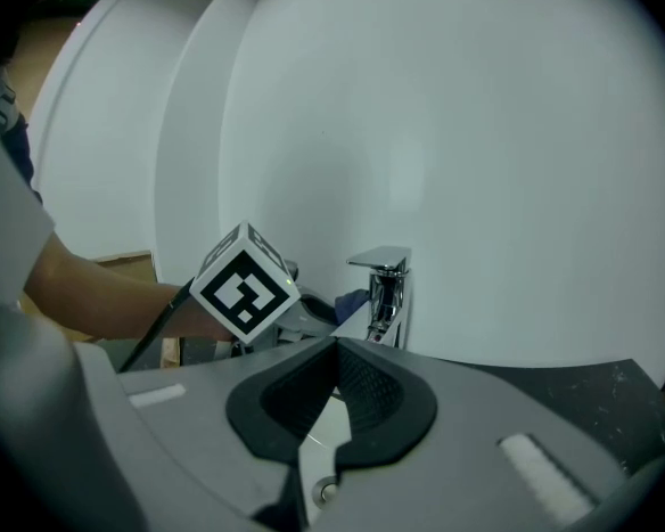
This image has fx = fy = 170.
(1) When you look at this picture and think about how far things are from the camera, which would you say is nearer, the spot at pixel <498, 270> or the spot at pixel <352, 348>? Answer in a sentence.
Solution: From the camera's viewpoint, the closer of the spot at pixel <498, 270> and the spot at pixel <352, 348> is the spot at pixel <352, 348>.
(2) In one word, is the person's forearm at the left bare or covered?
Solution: Bare
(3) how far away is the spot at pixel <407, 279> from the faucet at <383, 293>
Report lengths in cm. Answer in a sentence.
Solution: The vector from the faucet at <383, 293> to the spot at pixel <407, 279> has a length of 3.2 cm.
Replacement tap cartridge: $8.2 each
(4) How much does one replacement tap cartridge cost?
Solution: One replacement tap cartridge costs $8.2.
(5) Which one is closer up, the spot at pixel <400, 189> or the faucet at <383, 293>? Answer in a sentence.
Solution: Between the faucet at <383, 293> and the spot at pixel <400, 189>, the nearer to the camera turns out to be the faucet at <383, 293>.
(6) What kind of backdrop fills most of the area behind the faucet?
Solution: A plain white surface
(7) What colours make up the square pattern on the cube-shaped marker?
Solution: The pattern on the cube is black and white.
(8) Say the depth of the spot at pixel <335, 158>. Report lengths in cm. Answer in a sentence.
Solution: The spot at pixel <335, 158> lies at roughly 26.2 cm from the camera.
